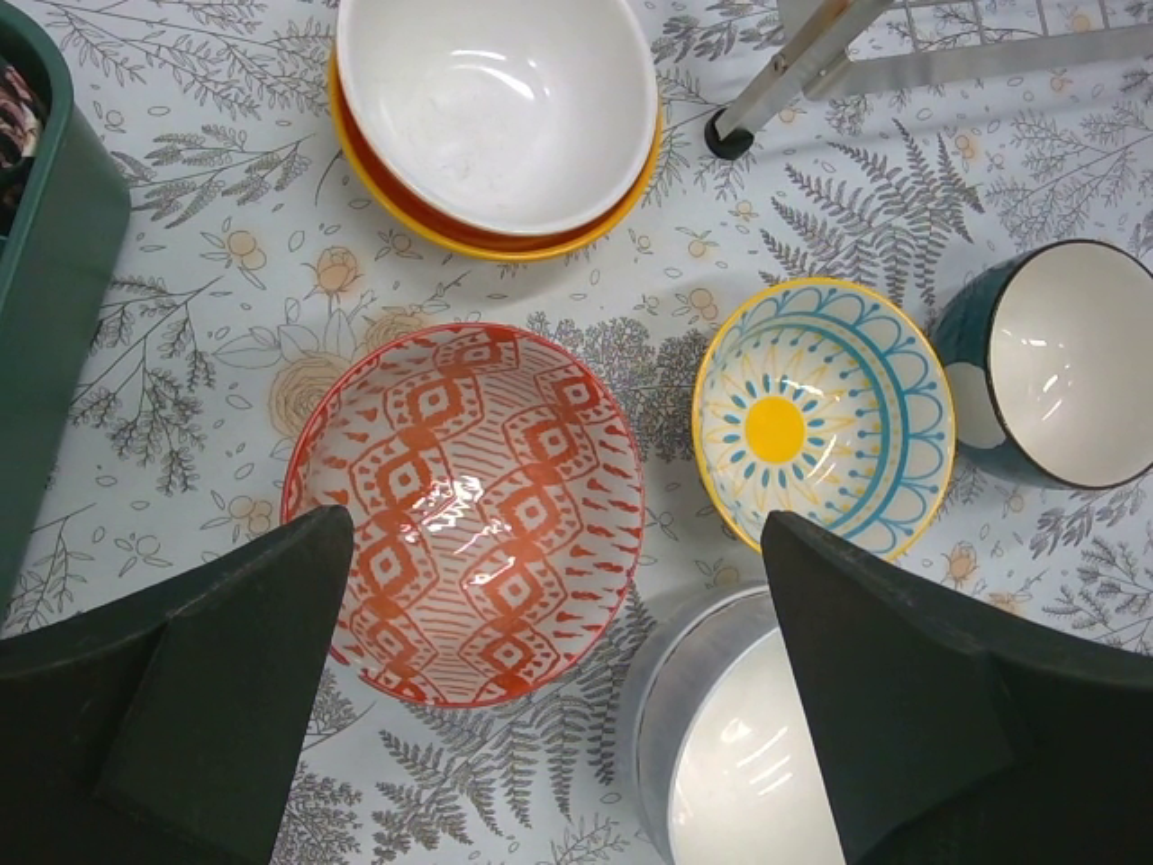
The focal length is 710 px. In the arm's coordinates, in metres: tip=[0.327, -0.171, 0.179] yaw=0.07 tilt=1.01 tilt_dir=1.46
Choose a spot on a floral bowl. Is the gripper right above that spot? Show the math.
Floral bowl: at (822, 406)
Going straight down, the gripper lands at: (474, 519)
Gap right in the image ≈ 0.167 m
Gap up in the image ≈ 0.053 m
Image right, in the arm's axes = (cos(yaw), sin(yaw)) = (cos(0.07), sin(0.07)) = (0.998, 0.070)
Image up, in the arm's axes = (-sin(yaw), cos(yaw)) = (-0.070, 0.998)
Move = gap right · image right + gap up · image up = 0.167 · (0.998, 0.070) + 0.053 · (-0.070, 0.998) = (0.163, 0.065) m
Goal = tip + move = (0.327, -0.171) + (0.163, 0.065) = (0.490, -0.106) m
Length of the move = √(0.163² + 0.065²) = 0.175 m
Lined up (within 0.02 m)? 0.175 ≥ 0.02, so no
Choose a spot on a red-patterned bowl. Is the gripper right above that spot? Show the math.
Red-patterned bowl: at (474, 449)
Going straight down, the gripper lands at: (474, 519)
Gap right in the image ≈ 0.000 m
Gap up in the image ≈ 0.026 m
Image right, in the arm's axes = (cos(yaw), sin(yaw)) = (cos(0.07), sin(0.07)) = (0.998, 0.070)
Image up, in the arm's axes = (-sin(yaw), cos(yaw)) = (-0.070, 0.998)
Move = gap right · image right + gap up · image up = 0.000 · (0.998, 0.070) + 0.026 · (-0.070, 0.998) = (-0.002, 0.026) m
Goal = tip + move = (0.327, -0.171) + (-0.002, 0.026) = (0.325, -0.145) m
Length of the move = √((-0.002)² + 0.026²) = 0.026 m
Lined up (within 0.02 m)? 0.026 ≥ 0.02, so no
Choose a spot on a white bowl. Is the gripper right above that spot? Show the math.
White bowl: at (510, 109)
Going straight down, the gripper lands at: (474, 519)
Gap right in the image ≈ 0.014 m
Gap up in the image ≈ 0.169 m
Image right, in the arm's axes = (cos(yaw), sin(yaw)) = (cos(0.07), sin(0.07)) = (0.998, 0.070)
Image up, in the arm's axes = (-sin(yaw), cos(yaw)) = (-0.070, 0.998)
Move = gap right · image right + gap up · image up = 0.014 · (0.998, 0.070) + 0.169 · (-0.070, 0.998) = (0.002, 0.170) m
Goal = tip + move = (0.327, -0.171) + (0.002, 0.170) = (0.329, -0.001) m
Length of the move = √(0.002² + 0.170²) = 0.170 m
Lined up (within 0.02 m)? 0.170 ≥ 0.02, so no
